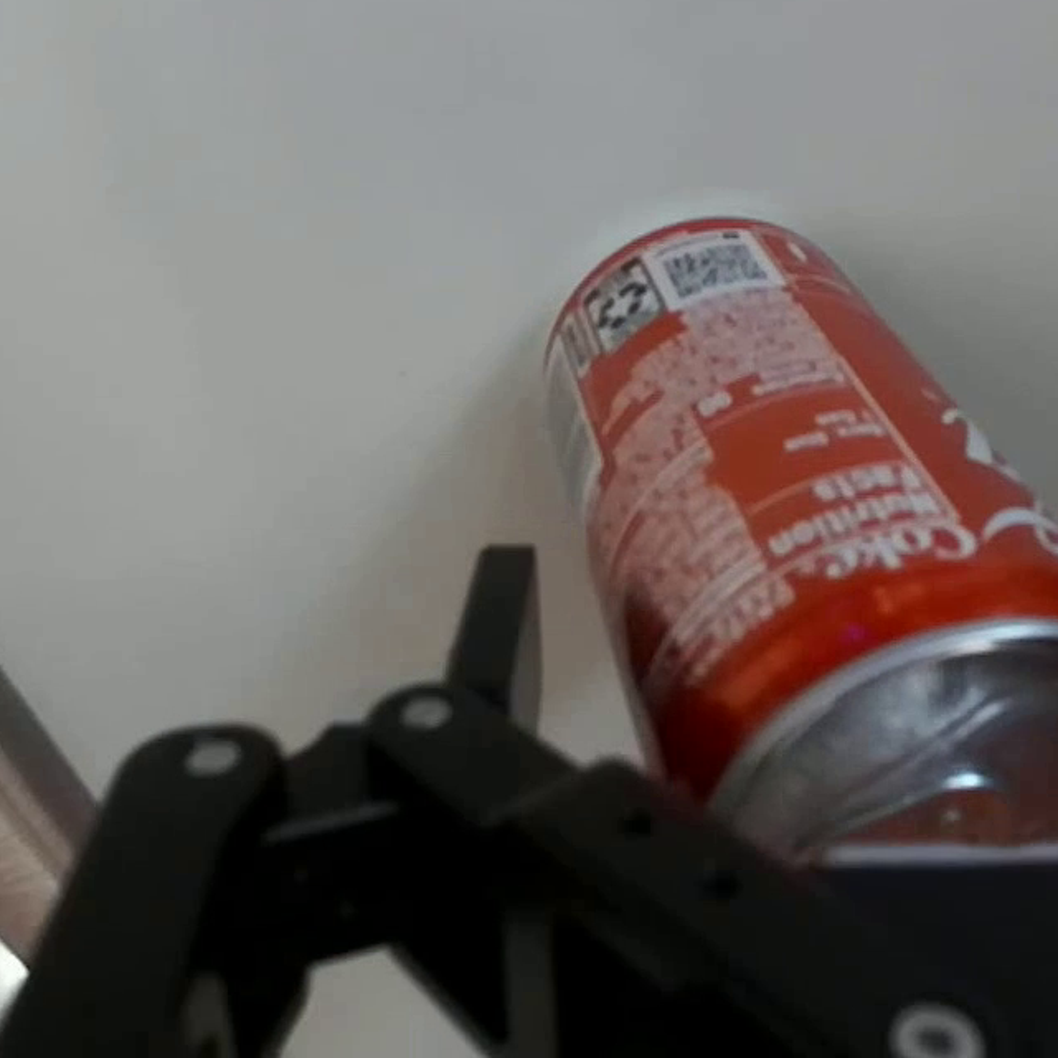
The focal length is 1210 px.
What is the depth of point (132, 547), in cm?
21.2
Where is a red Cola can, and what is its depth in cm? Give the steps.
Pixel: (822, 482)
Edge pixels: (649, 748), (994, 451)
Span in the image = √((994 - 649)² + (748 - 451)²) = 455 px
Actual span ≈ 5.3 cm
Depth = focal length × actual span / span in the image = 1210 × 5.3 / 455 = 14.1 cm
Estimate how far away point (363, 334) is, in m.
0.197
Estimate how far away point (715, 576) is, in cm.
13.0
